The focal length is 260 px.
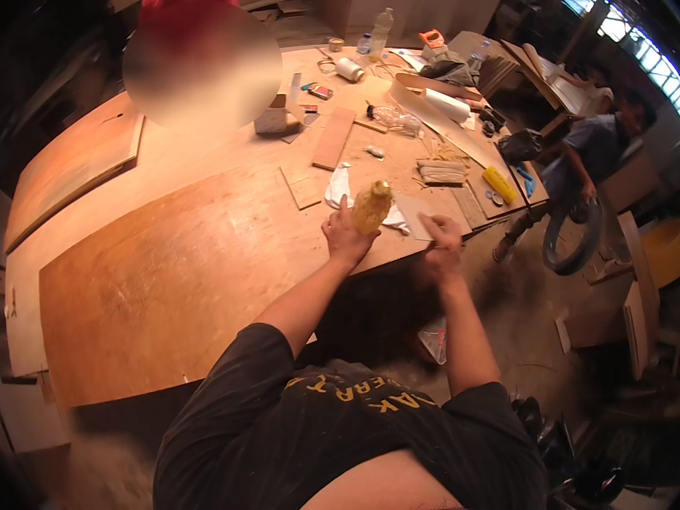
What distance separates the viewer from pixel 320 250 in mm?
768

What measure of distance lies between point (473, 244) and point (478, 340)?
1.499 metres

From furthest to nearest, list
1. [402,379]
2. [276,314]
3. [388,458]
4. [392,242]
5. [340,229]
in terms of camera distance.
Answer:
[402,379], [392,242], [340,229], [276,314], [388,458]

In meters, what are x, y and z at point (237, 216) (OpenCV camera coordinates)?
(-0.312, -0.116, 0.745)

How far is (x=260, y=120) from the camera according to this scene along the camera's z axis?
2.634 feet

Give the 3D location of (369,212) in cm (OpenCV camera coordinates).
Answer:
(6.0, -8.7, 52.4)

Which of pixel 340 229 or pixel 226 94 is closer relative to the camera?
pixel 340 229

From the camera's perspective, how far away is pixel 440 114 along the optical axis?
0.953 m

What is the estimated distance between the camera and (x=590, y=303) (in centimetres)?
177.6

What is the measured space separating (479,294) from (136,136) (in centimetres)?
218.6

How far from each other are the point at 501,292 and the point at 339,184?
1.579 meters

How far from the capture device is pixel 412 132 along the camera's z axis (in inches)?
37.38

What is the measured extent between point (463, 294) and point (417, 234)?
14.6cm

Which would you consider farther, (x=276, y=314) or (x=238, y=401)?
(x=276, y=314)

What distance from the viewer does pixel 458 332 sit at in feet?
1.373

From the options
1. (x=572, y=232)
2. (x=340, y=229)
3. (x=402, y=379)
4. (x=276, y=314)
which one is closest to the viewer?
(x=276, y=314)

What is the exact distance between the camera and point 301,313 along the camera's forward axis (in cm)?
41.6

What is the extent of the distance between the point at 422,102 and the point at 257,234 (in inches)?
34.07

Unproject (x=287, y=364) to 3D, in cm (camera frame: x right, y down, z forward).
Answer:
(-7.3, 14.8, 32.8)

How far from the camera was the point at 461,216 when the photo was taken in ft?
2.810

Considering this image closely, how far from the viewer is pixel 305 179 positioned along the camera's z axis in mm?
820

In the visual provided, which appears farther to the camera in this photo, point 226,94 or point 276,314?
point 226,94

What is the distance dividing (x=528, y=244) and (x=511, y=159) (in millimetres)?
1224
